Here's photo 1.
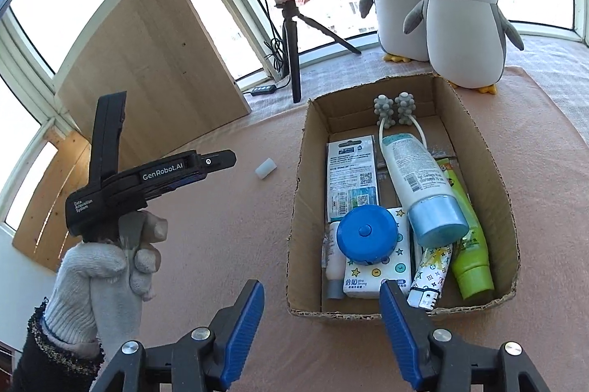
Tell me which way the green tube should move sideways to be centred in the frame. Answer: left
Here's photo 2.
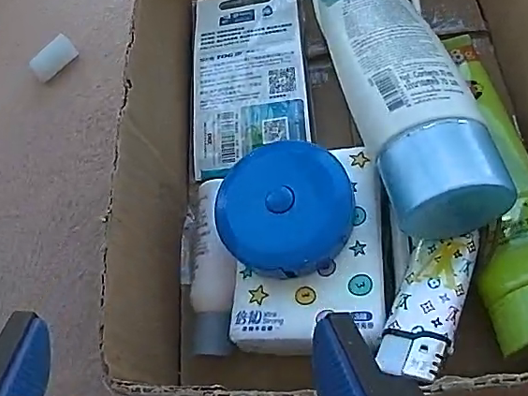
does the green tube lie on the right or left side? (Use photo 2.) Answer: right
